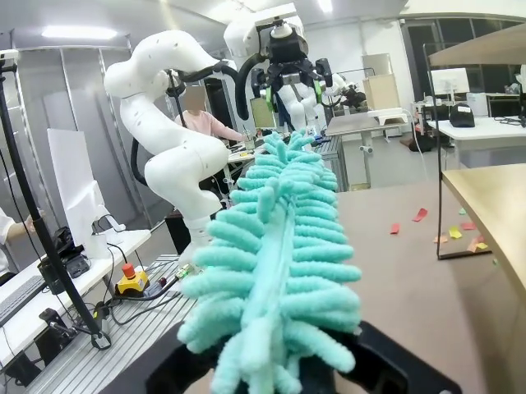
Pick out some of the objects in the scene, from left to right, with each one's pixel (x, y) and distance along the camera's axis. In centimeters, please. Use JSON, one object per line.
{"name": "white computer monitor", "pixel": [81, 198], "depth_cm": 87.3}
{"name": "white computer monitor", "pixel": [446, 81], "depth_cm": 373.6}
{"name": "yellow paper scrap", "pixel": [454, 233], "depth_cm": 51.5}

